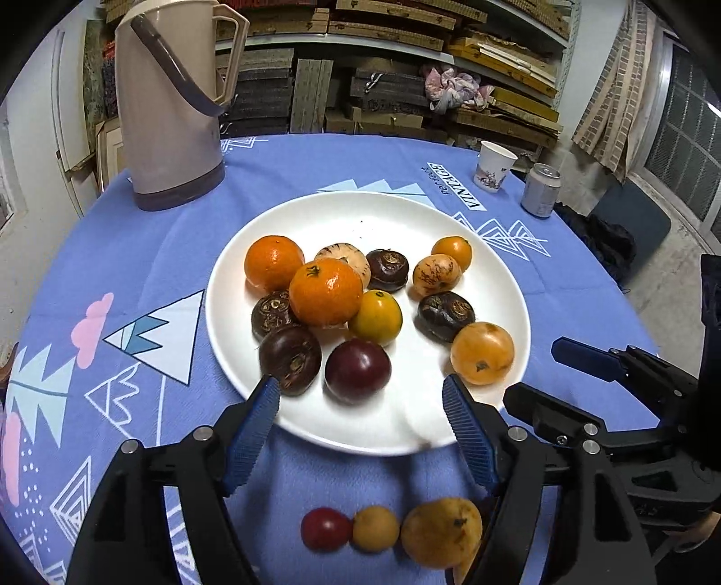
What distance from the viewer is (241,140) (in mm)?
449

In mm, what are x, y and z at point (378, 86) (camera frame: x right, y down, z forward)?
(79, -1023, 985)

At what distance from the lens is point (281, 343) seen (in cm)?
15.2

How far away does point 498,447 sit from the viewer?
0.070 metres

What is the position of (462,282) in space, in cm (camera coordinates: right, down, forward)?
(9.8, -2.4, 25.7)

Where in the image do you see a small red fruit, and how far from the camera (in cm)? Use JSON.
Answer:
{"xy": [326, 529], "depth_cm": 10.7}

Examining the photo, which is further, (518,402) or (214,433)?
(518,402)

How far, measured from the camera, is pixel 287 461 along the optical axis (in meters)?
0.147

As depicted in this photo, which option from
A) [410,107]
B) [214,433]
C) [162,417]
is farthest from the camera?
[410,107]

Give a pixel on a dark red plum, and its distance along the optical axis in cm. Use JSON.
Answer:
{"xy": [357, 377], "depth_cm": 15.0}

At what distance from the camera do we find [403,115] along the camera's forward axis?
1.107 metres

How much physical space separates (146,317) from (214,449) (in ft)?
0.643

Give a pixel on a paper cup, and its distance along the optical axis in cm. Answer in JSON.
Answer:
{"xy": [494, 166], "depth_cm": 40.9}

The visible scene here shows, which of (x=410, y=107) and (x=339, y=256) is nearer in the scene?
(x=339, y=256)

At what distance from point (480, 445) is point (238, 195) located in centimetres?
38.2

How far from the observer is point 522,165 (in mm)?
1283

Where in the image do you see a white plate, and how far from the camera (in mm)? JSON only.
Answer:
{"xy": [316, 215], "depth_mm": 273}

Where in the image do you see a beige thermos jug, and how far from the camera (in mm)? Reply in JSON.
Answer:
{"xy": [171, 112], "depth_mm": 214}

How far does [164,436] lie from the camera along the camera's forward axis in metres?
0.138

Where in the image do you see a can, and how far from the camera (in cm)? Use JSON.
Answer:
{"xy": [543, 188], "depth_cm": 37.3}

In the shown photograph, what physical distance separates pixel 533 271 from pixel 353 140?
17.23 inches

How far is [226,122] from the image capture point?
38.73 inches

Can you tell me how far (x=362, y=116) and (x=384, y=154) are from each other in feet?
2.849
